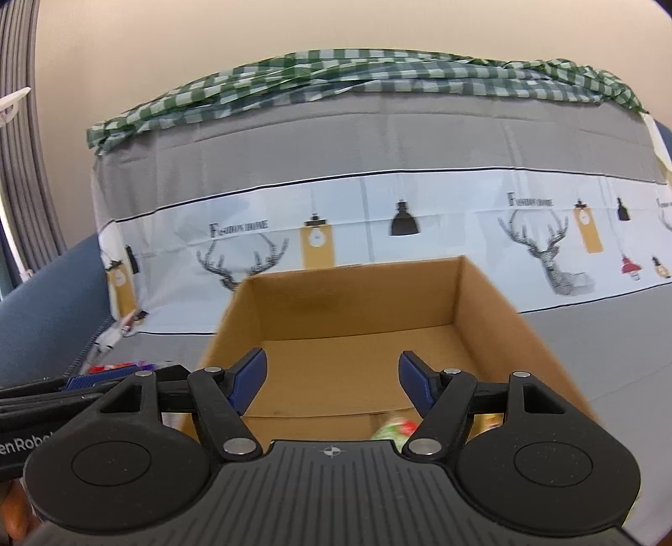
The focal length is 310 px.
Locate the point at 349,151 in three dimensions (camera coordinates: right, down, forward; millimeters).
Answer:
(31, -248, 563)

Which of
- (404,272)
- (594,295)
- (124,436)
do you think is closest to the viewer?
(124,436)

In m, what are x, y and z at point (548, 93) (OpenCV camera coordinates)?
(0.522, -0.454, 0.522)

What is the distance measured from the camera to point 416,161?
562mm

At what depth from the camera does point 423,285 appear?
14.99 inches

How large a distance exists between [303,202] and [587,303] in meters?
0.58

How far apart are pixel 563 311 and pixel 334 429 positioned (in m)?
0.44

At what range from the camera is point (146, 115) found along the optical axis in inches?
19.47

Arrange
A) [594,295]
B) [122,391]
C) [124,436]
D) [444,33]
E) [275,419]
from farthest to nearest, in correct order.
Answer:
[444,33]
[594,295]
[275,419]
[122,391]
[124,436]

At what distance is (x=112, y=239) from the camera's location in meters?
0.52

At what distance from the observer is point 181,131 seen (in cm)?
54.4

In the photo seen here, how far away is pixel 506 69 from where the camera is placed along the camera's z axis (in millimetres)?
527

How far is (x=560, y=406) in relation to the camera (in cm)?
6.4

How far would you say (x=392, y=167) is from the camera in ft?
1.85

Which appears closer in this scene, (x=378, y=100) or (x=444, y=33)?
(x=378, y=100)

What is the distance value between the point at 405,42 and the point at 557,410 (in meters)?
0.86

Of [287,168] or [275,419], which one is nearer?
[275,419]

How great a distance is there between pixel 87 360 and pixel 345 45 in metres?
0.88

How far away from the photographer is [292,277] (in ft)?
1.22

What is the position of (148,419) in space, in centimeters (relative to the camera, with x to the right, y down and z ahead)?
(-4.4, 3.3, 6.0)

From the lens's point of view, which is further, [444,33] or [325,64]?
[444,33]

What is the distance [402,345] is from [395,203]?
29.3 centimetres

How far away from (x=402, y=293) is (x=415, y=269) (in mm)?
36
